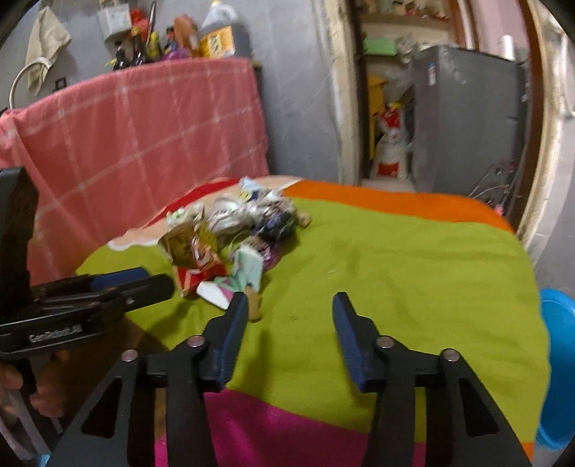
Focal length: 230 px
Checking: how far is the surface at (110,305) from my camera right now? roughly 9.3 cm
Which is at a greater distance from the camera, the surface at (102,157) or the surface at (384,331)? the surface at (102,157)
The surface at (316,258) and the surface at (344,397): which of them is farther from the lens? the surface at (316,258)
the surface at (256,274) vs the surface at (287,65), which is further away the surface at (287,65)
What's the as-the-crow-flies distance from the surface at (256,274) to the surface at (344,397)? roughly 10.9 cm
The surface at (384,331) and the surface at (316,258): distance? roughly 9.1 cm
